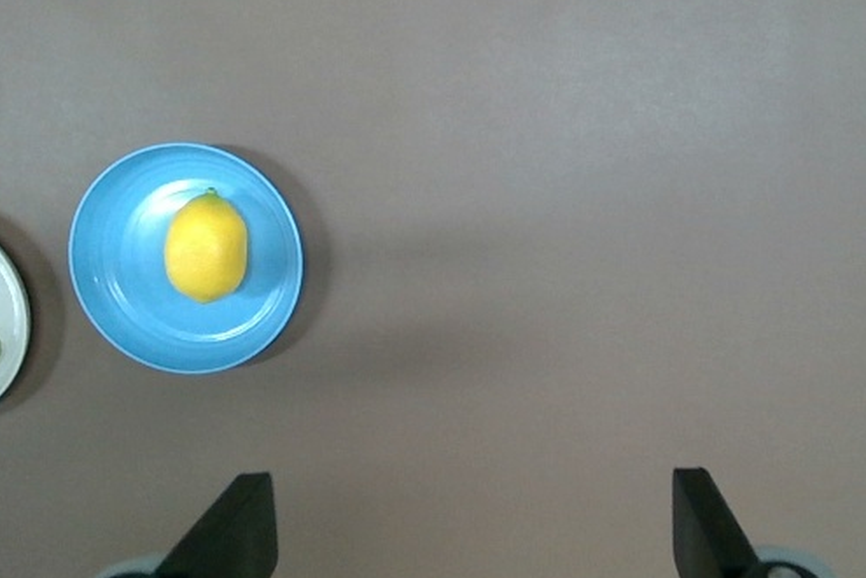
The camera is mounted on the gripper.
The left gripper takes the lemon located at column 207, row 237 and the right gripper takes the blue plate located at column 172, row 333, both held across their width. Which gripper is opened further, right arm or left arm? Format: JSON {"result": "right arm"}
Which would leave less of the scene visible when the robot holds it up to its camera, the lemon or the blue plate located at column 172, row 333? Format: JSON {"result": "the blue plate"}
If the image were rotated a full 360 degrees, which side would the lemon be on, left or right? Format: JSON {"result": "left"}
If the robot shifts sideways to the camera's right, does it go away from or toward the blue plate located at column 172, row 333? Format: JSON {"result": "away from"}
